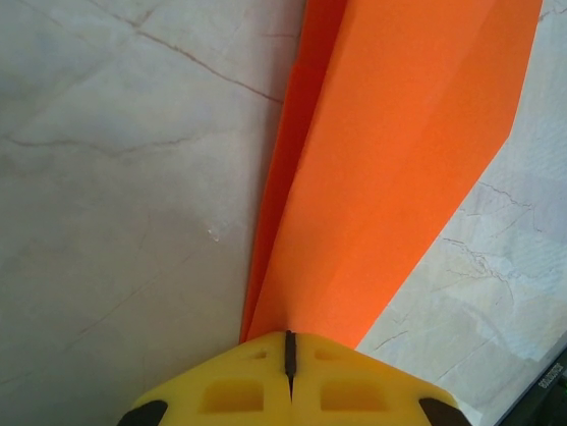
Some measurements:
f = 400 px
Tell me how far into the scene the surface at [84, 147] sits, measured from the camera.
2.1 inches.
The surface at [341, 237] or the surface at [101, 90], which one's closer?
The surface at [101, 90].
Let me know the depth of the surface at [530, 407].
11.9 inches.
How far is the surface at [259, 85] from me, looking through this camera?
2.7 inches.
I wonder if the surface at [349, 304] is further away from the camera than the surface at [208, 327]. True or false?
True.
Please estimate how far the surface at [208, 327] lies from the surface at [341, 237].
1.4 inches.
